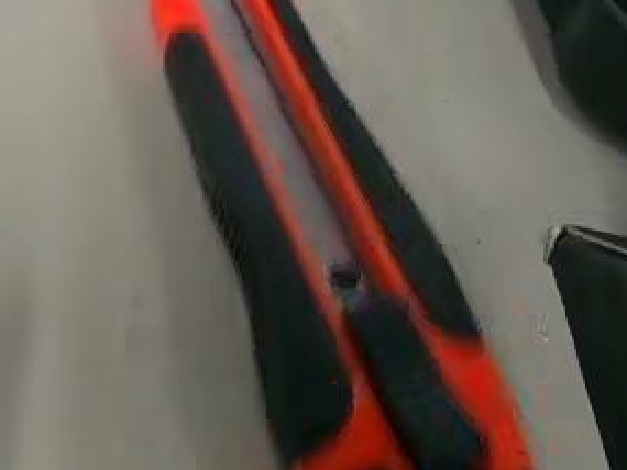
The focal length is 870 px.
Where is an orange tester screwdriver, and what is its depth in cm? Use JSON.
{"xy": [388, 405], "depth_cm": 13.2}
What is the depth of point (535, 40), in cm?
19.1
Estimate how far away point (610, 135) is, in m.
0.18
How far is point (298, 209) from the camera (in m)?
0.15
